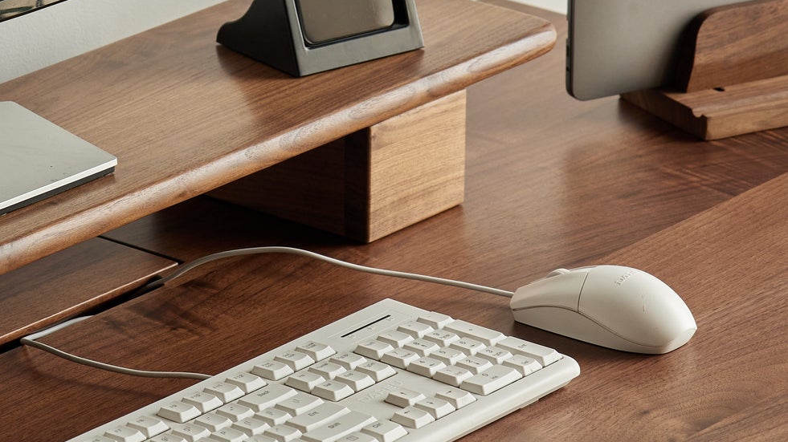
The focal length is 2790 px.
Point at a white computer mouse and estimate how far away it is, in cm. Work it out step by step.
Pixel: (607, 308)
Opposite edges: (514, 295), (694, 322)
Apparent size = √((694 - 514)² + (322 - 295)²) = 182 px
True size ≈ 10.1 cm
Distance from the camera = focal length · true size / apparent size = 2790 · 10.1 / 182 = 154.8 cm
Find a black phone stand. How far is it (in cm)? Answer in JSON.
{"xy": [283, 16], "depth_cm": 170.5}
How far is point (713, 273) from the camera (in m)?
1.63
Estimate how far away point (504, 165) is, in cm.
182.3
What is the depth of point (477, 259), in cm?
167.9
